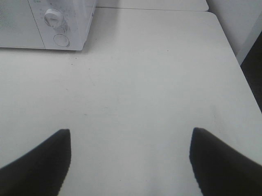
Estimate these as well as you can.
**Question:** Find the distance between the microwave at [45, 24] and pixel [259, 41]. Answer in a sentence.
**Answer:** My estimate is 0.537 meters.

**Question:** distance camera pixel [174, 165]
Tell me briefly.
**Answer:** Depth: 0.344 meters.

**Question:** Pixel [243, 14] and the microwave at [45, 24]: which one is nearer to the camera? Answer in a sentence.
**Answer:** The microwave at [45, 24] is nearer.

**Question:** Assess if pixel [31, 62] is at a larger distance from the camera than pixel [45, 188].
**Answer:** Yes

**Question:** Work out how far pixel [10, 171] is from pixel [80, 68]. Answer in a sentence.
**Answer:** I'd say 0.435 meters.

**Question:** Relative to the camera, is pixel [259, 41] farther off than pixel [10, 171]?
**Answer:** Yes

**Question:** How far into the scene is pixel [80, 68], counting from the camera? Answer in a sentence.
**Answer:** It's roughly 0.494 meters from the lens.

